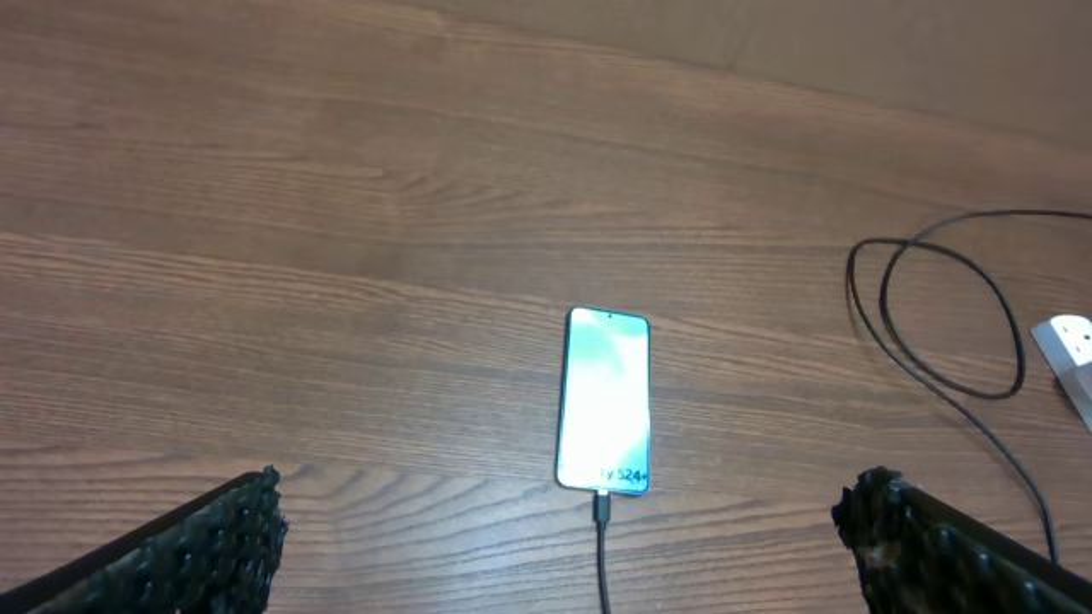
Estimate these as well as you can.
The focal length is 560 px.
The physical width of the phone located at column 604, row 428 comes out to 7.4 cm.
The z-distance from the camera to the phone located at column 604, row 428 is 45.8 cm.
